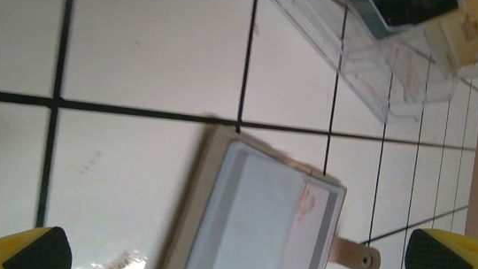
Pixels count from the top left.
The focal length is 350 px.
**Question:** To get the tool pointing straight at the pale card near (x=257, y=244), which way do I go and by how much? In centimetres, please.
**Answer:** 1.2 right and 8.7 down

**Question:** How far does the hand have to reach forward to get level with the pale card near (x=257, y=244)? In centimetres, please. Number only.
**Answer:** 8.3

